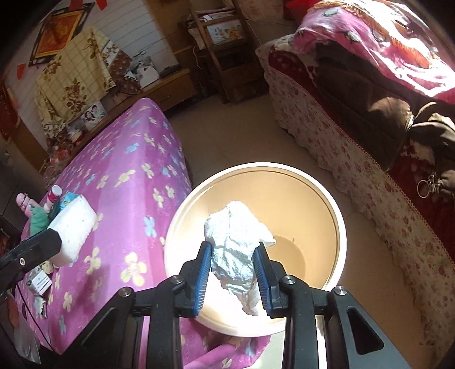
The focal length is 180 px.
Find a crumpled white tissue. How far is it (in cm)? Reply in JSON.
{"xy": [235, 247], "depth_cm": 10.8}
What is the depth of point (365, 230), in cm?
47.3
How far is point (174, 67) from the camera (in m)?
1.19
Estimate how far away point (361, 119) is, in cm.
26.1
